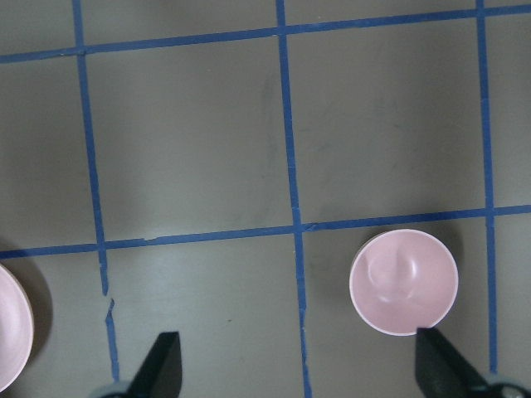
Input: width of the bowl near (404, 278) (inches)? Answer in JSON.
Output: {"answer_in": 4.7}
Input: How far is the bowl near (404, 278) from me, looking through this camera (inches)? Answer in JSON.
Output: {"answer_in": 18.7}
